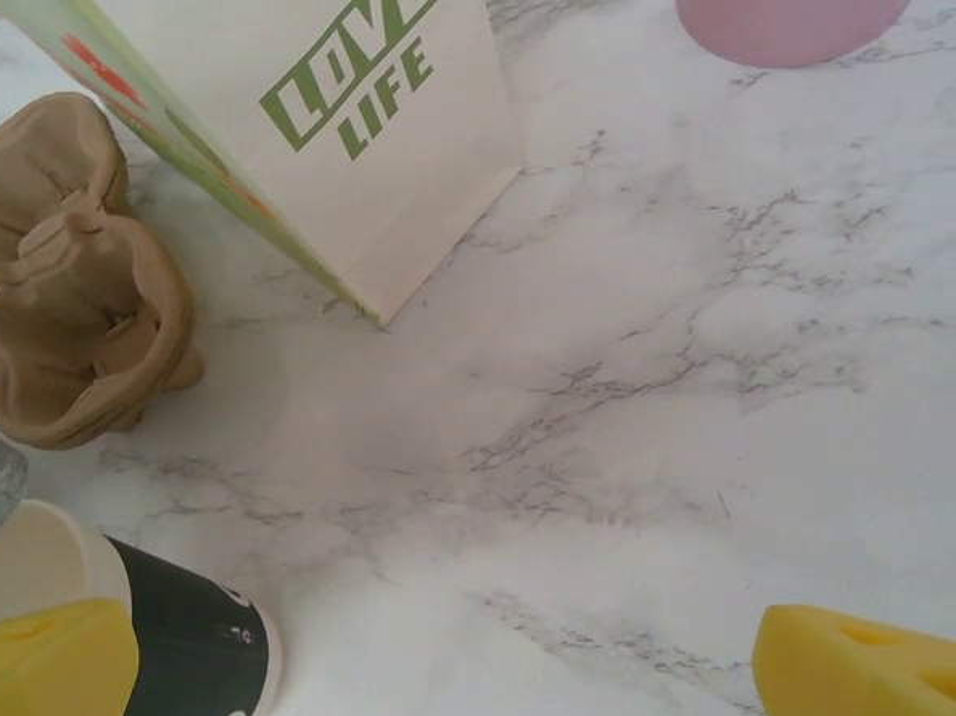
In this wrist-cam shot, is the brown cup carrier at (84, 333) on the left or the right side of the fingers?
left
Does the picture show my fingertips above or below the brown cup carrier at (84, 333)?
below
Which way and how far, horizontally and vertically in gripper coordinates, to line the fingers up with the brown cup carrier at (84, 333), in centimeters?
left: 19, down: 4
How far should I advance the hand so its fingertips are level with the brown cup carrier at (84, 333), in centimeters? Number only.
25
